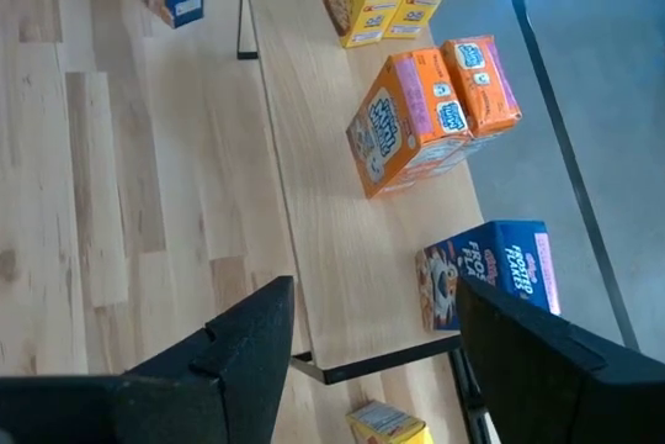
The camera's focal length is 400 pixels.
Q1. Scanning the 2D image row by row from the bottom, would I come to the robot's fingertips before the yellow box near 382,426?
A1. No.

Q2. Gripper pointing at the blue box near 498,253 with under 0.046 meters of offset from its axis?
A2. No.

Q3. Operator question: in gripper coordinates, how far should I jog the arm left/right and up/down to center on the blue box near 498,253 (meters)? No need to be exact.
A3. Go 0.09 meters right and 0.06 meters down.

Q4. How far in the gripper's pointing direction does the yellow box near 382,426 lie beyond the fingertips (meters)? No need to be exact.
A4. 0.20 meters.

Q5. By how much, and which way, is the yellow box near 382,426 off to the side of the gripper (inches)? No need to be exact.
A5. Right by 1 inch.

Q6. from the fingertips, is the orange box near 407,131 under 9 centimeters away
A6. No.

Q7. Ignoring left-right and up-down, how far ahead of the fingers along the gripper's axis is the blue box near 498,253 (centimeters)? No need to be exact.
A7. 14 centimeters.

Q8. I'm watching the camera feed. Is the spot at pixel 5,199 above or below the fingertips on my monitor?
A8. The spot at pixel 5,199 appears above the fingertips in the photo.

